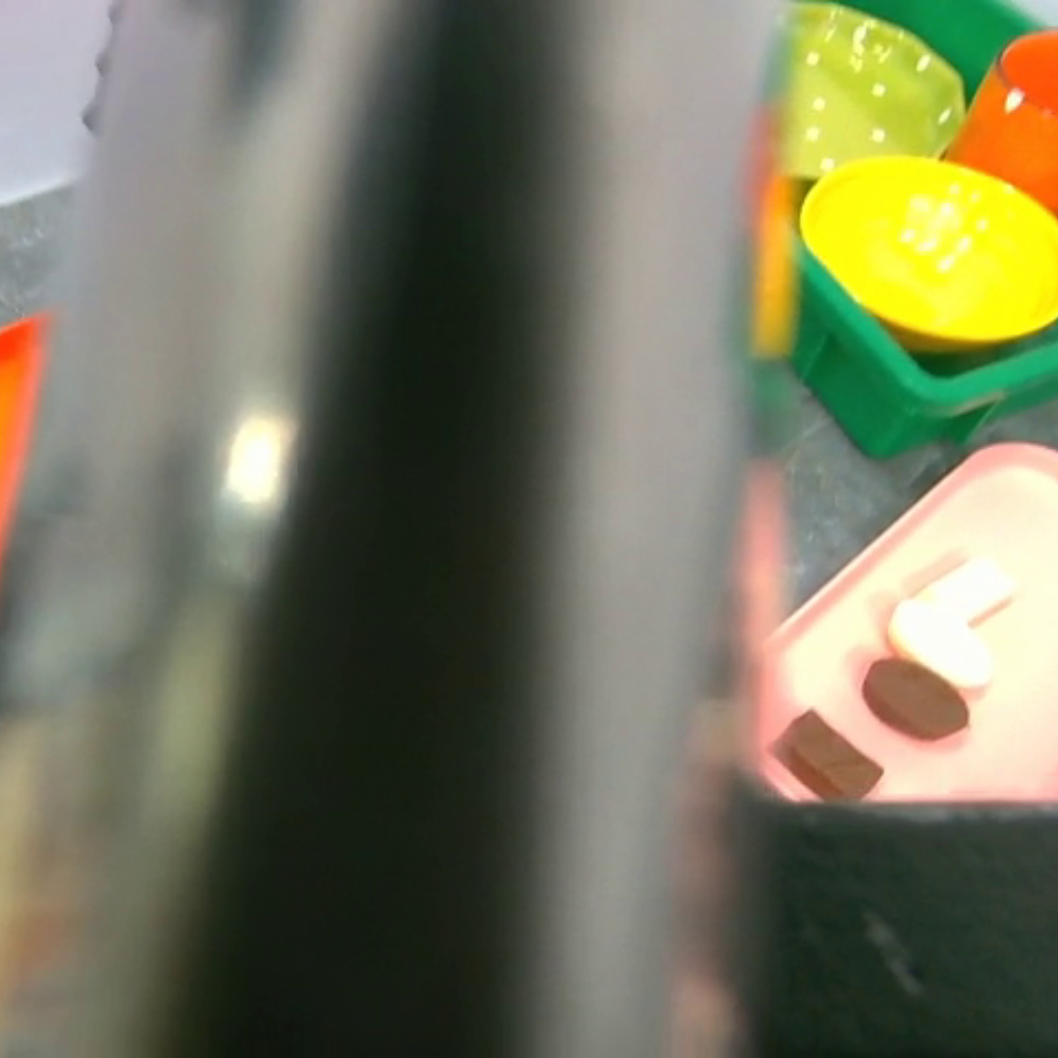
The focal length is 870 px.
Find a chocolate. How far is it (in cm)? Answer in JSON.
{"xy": [825, 761], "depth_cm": 31.2}
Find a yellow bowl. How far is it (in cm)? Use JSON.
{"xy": [933, 243], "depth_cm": 43.2}
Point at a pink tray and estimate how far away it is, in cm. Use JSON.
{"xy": [1045, 739], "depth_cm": 32.8}
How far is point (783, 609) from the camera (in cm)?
36.2
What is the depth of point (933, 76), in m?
0.53
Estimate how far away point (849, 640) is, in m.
0.35
